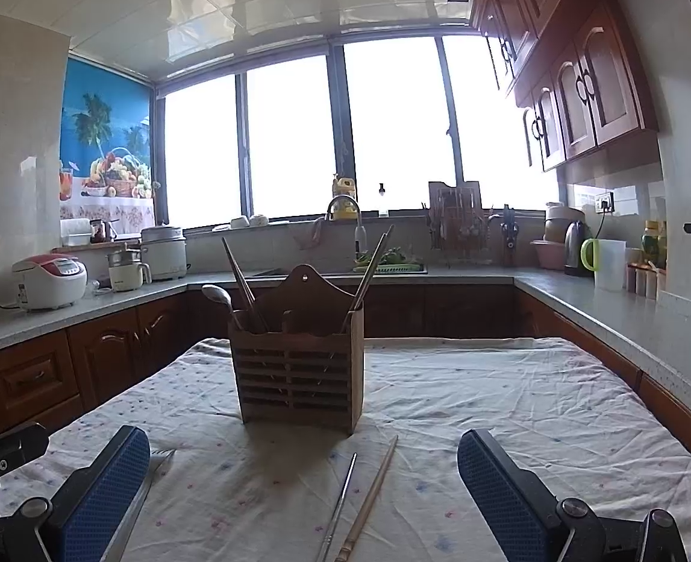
What distance is the point at 362,320 from the camera at in m?
Answer: 0.42 metres
Depth to the point at 252,131, please. Report lengths in m.
Answer: 2.29 metres
Looking at this photo, what's the depth of the point at 283,483 in m?
Answer: 0.30 metres
Give the depth of the point at 322,181 relative to the camera. Report lengths in m.
Answer: 2.23 metres
Is the point at 5,233 nearer to the point the photo was taken from than the point at 230,58?
Answer: Yes
